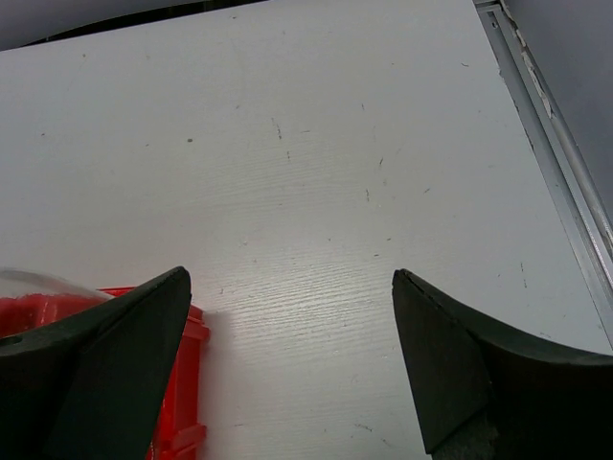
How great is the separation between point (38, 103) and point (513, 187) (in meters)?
0.616

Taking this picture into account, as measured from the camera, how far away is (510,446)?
69 mm

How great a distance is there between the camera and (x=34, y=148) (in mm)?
486

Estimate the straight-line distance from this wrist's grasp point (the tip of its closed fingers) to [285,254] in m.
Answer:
0.251

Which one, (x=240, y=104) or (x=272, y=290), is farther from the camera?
(x=240, y=104)

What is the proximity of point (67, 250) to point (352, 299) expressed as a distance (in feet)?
1.084

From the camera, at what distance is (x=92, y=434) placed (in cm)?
8.2

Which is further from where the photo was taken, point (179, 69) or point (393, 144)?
point (179, 69)

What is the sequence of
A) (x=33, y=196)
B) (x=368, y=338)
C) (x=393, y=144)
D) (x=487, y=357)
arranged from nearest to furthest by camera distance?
(x=487, y=357) < (x=368, y=338) < (x=393, y=144) < (x=33, y=196)

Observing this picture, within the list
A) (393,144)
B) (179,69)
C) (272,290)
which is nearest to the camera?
(272,290)

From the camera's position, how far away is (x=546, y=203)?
1.272ft

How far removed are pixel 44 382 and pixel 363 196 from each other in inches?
14.53

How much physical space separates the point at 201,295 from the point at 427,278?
0.233 m

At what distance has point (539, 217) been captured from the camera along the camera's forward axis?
0.383m

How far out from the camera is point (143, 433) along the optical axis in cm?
10.7

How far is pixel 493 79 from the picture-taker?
1.466ft

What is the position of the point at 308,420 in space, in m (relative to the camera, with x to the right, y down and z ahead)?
(0.002, 0.169, 0.342)

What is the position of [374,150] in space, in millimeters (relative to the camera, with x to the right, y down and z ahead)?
(77, -97, 431)

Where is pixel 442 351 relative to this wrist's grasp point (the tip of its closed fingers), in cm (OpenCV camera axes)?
(4.1, 1.3, -5.4)

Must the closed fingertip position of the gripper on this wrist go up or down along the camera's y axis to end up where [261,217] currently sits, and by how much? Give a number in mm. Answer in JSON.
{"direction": "up", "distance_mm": 37}

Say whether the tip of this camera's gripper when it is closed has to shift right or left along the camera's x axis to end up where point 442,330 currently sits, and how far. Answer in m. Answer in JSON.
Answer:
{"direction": "right", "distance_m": 0.041}

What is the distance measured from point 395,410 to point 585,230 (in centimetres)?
27.5

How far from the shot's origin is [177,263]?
1.344ft

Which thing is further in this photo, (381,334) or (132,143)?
(132,143)

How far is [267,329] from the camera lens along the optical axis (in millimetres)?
375

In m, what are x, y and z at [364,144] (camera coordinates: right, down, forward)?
(0.067, -0.106, 0.435)

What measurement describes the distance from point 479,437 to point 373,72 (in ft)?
1.527
